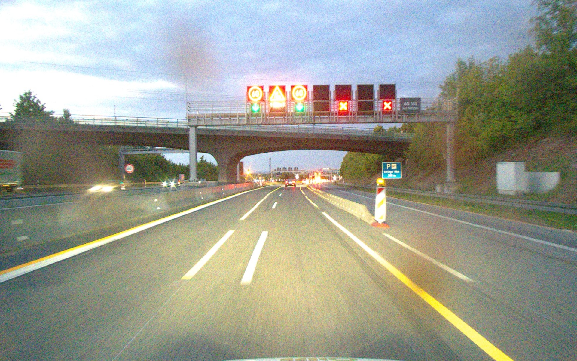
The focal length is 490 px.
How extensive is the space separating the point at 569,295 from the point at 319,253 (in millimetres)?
4884

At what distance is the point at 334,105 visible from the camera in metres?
40.1

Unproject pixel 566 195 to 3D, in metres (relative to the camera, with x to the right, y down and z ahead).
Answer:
(13.63, 0.84, 24.15)

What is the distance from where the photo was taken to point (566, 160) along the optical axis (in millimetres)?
28935

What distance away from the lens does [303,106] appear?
39531 millimetres

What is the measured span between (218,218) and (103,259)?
935 centimetres

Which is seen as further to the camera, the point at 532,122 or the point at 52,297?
the point at 532,122

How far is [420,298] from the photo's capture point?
6559 millimetres

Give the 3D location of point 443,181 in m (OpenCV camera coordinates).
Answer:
(14.82, 0.38, 47.99)

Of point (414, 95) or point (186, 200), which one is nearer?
point (186, 200)

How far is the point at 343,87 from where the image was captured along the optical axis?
131 ft

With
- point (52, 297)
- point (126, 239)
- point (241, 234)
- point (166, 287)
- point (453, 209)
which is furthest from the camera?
point (453, 209)

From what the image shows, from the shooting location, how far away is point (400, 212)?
2276 centimetres

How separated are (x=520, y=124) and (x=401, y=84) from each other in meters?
10.6

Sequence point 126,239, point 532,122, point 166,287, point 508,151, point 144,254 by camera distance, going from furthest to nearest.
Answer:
point 508,151 → point 532,122 → point 126,239 → point 144,254 → point 166,287

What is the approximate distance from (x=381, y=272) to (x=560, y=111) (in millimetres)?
33117

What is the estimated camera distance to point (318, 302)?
6.23 metres

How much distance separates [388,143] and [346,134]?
9.42 m

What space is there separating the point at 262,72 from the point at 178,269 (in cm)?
3281

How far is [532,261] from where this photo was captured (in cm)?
935

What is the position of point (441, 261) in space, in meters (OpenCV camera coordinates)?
(2.85, 1.54, 9.34)

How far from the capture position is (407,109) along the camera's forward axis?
3987 cm

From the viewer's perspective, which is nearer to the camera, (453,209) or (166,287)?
(166,287)
